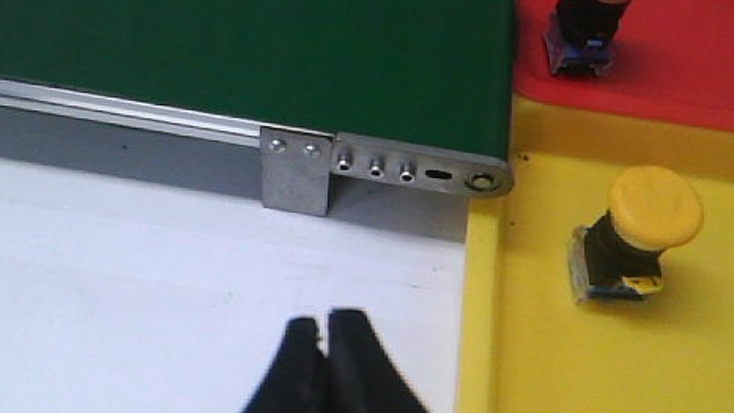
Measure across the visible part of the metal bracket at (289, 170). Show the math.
Physical span ≈ 3.3 cm
Endpoints: (262, 168), (330, 173)
Apparent span = sqrt((330 - 262)^2 + (173 - 168)^2) = 68 px
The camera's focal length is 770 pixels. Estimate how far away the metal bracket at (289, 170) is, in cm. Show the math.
Distance from the camera = focal length * physical span / apparent span = 770 * 3.3 / 68 = 37.4 cm
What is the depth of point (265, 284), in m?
0.378
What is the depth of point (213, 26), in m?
0.373
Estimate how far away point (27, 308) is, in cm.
36.6
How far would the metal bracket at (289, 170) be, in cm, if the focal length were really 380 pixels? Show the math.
Distance from the camera = focal length * physical span / apparent span = 380 * 3.3 / 68 = 18.4 cm
